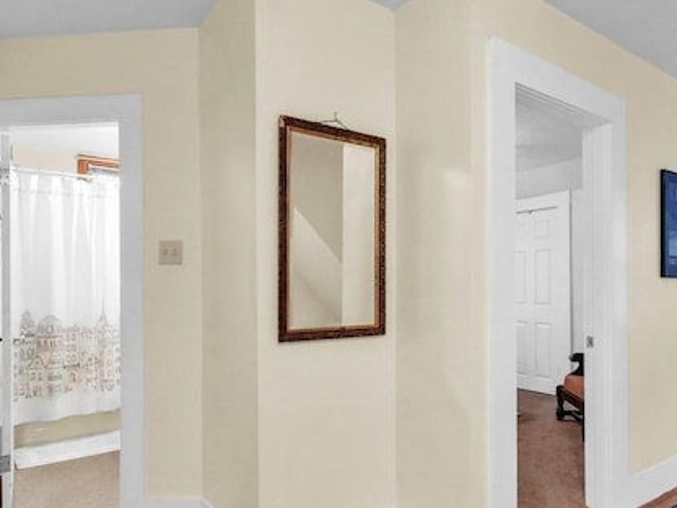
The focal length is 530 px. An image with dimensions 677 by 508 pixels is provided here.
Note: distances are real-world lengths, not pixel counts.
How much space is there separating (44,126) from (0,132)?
0.28m

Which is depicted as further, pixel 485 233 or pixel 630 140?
pixel 630 140

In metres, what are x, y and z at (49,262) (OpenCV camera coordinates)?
(-1.92, 0.07, 3.88)

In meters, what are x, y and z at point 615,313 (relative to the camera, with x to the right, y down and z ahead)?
(1.35, 0.29, 2.40)

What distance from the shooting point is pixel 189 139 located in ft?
8.35

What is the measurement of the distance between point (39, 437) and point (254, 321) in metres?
2.65

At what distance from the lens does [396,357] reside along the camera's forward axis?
89.7 inches

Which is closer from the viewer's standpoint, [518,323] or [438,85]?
[438,85]

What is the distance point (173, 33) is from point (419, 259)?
155 centimetres

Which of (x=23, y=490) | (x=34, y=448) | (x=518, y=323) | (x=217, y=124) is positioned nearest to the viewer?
(x=217, y=124)

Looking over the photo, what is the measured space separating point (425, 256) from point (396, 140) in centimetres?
54

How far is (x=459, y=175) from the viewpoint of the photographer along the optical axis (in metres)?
1.97

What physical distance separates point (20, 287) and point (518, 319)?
4330 millimetres

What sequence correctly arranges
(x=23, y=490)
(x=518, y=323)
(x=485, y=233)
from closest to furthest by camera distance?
(x=485, y=233) < (x=23, y=490) < (x=518, y=323)

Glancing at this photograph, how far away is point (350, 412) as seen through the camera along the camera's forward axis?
2.15 metres

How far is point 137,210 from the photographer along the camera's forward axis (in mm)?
2562

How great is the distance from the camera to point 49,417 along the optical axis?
12.4ft

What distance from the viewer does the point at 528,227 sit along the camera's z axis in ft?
17.6

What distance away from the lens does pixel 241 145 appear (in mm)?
2113

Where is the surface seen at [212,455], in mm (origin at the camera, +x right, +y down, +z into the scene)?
(-537, 880, 2378)

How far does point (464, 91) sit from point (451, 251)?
600mm

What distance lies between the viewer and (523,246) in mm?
5429

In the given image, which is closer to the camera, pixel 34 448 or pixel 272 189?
pixel 272 189
